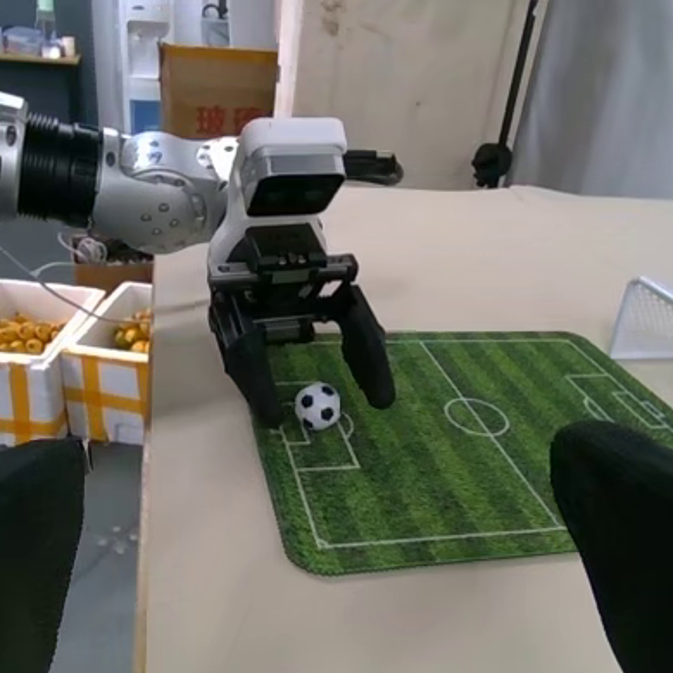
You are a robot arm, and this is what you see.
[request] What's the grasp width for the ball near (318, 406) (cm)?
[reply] 2.2 centimeters
